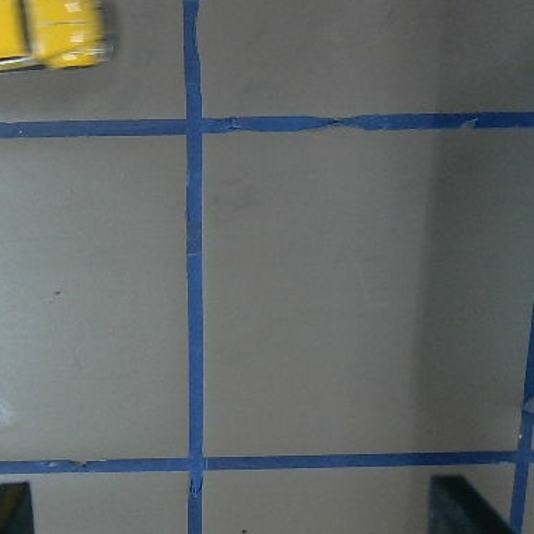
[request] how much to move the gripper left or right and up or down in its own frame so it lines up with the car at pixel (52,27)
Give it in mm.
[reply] Move the gripper 88 millimeters left and 170 millimeters up.
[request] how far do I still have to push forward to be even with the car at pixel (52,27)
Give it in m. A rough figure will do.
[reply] 0.25 meters along the approach axis.
